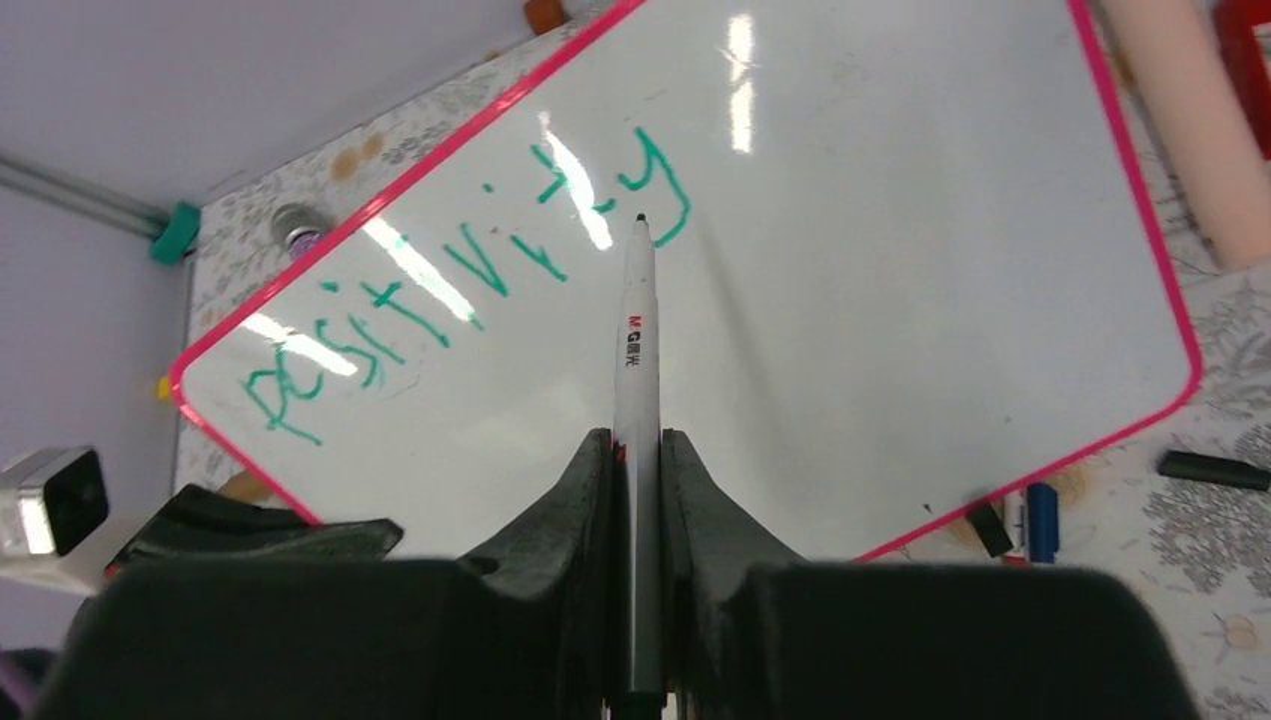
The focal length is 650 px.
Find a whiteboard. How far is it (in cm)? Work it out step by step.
Position in the image: (867, 153)
Opposite edges: (278, 279), (1172, 279)
Span in pixels = 1172 − 278 = 894 px
Actual span ≈ 39.6 cm
Distance = focal length × actual span ÷ span in pixels = 650 × 39.6 ÷ 894 = 28.8 cm
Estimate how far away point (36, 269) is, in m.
0.68
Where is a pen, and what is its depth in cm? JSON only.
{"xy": [637, 423], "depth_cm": 13.5}
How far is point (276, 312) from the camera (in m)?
0.29
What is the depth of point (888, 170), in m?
0.27
